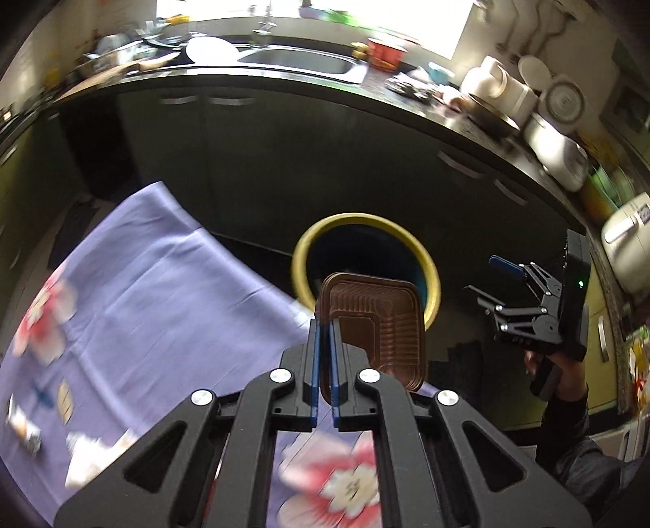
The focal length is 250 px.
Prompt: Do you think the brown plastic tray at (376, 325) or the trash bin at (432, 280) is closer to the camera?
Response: It looks like the brown plastic tray is nearer.

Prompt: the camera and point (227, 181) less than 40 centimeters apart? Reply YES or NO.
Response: NO

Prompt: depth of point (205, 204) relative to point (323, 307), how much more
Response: Roughly 75.6 centimeters farther from the camera.

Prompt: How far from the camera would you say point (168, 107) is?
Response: 52.9 centimeters or so.

